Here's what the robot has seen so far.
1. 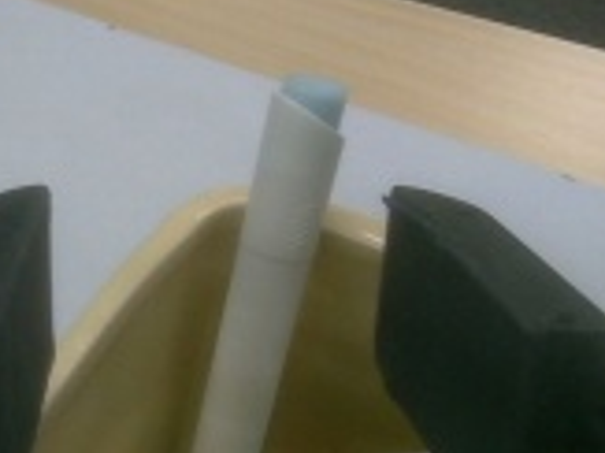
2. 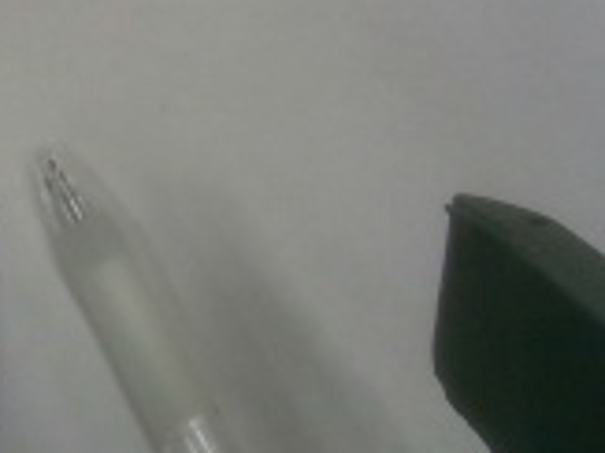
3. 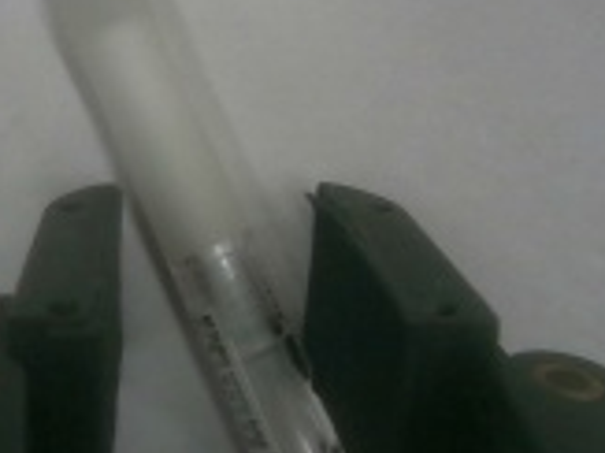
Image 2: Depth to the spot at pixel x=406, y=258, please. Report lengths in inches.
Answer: approx. 6.1 inches
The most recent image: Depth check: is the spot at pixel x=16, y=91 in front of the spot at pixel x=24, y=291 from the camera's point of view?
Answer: no
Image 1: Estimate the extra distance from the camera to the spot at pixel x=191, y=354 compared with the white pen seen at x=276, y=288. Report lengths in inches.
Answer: approx. 1.6 inches
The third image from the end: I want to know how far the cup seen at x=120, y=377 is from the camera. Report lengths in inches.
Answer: approx. 5.5 inches
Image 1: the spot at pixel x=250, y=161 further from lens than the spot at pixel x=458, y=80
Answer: no
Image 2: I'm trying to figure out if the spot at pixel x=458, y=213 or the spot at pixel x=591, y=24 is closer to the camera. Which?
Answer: the spot at pixel x=458, y=213
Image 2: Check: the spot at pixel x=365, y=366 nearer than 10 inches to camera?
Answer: yes
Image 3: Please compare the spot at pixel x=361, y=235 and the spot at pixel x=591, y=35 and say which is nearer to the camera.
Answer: the spot at pixel x=361, y=235
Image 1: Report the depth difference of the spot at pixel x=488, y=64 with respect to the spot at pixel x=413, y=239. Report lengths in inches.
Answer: approx. 10.6 inches
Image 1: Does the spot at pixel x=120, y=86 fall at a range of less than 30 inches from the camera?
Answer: yes
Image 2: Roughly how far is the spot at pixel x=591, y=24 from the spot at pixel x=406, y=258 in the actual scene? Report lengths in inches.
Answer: approx. 2.4 inches
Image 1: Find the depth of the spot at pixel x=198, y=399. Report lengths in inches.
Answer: approx. 6.8 inches
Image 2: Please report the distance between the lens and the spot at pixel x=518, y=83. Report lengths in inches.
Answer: approx. 6.5 inches
